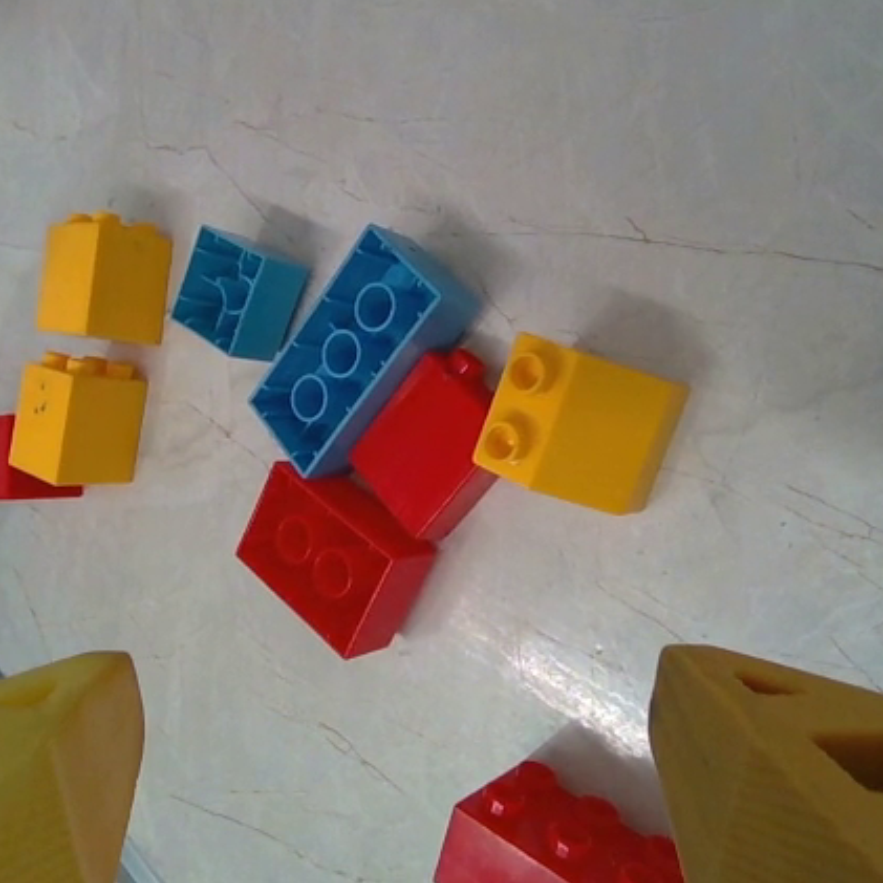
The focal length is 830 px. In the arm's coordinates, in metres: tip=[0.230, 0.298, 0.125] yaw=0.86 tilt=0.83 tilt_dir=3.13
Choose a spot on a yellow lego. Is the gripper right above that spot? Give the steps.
Yellow lego: at (579, 424)
Going straight down, the gripper lands at: (684, 596)
Gap right in the image ≈ -0.013 m
Gap up in the image ≈ 0.038 m
Image right, in the arm's axes = (cos(yaw), sin(yaw)) = (cos(0.86), sin(0.86)) = (0.652, 0.758)
Image up, in the arm's axes = (-sin(yaw), cos(yaw)) = (-0.758, 0.652)
Move = gap right × image right + gap up × image up = -0.013 × (0.652, 0.758) + 0.038 × (-0.758, 0.652) = (-0.037, 0.015) m
Target = tip + move = (0.230, 0.298) + (-0.037, 0.015) = (0.193, 0.313) m
Length of the move = √((-0.037)² + 0.015²) = 0.040 m
Lined up (within 0.02 m)? 0.040 ≥ 0.02, so no
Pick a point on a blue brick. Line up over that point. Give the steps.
Blue brick: at (393, 307)
Going straight down, the gripper lands at: (684, 596)
Gap right in the image ≈ -0.063 m
Gap up in the image ≈ 0.071 m
Image right, in the arm's axes = (cos(yaw), sin(yaw)) = (cos(0.86), sin(0.86)) = (0.652, 0.758)
Image up, in the arm's axes = (-sin(yaw), cos(yaw)) = (-0.758, 0.652)
Move = gap right × image right + gap up × image up = -0.063 × (0.652, 0.758) + 0.071 × (-0.758, 0.652) = (-0.095, -0.001) m
Target = tip + move = (0.230, 0.298) + (-0.095, -0.001) = (0.135, 0.297) m
Length of the move = √((-0.095)² + (-0.001)²) = 0.095 m
Lined up already (within 0.02 m)? 0.095 ≥ 0.02, so no
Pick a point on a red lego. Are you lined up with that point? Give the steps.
Red lego: at (321, 544)
Going straight down, the gripper lands at: (684, 596)
Gap right in the image ≈ -0.089 m
Gap up in the image ≈ 0.010 m
Image right, in the arm's axes = (cos(yaw), sin(yaw)) = (cos(0.86), sin(0.86)) = (0.652, 0.758)
Image up, in the arm's axes = (-sin(yaw), cos(yaw)) = (-0.758, 0.652)
Move = gap right × image right + gap up × image up = -0.089 × (0.652, 0.758) + 0.010 × (-0.758, 0.652) = (-0.066, -0.061) m
Target = tip + move = (0.230, 0.298) + (-0.066, -0.061) = (0.164, 0.237) m
Length of the move = √((-0.066)² + (-0.061)²) = 0.090 m
Lined up (within 0.02 m)? 0.090 ≥ 0.02, so no
